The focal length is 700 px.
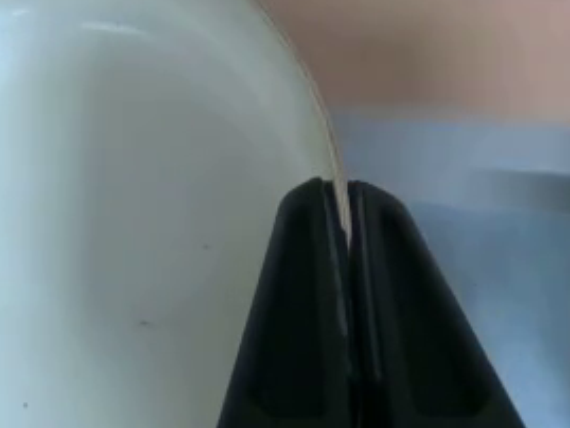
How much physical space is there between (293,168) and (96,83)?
0.173 feet

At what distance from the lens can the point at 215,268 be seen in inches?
6.03

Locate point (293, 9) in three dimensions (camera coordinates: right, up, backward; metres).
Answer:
(0.003, 0.069, -0.235)

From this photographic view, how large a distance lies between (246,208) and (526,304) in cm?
83.8

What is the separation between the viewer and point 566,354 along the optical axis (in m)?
0.901

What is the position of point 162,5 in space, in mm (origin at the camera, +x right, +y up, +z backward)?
(-26, 45, -150)

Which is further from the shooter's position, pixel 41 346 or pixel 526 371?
pixel 526 371

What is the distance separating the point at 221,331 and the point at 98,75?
0.215 ft

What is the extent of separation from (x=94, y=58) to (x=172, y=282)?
0.180 ft

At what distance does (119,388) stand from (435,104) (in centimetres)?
12.9

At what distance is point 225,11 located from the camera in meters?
0.142

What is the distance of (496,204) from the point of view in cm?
82.2

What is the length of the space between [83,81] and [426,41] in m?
0.114

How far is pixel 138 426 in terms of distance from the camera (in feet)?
0.518

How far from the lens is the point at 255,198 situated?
0.150m

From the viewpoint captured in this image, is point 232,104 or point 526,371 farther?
point 526,371

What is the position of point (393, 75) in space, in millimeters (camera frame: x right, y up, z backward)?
(35, 45, -224)

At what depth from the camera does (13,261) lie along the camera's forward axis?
166 millimetres

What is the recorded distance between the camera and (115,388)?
0.160m

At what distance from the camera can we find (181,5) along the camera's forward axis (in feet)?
0.485

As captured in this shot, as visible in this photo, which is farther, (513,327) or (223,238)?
(513,327)
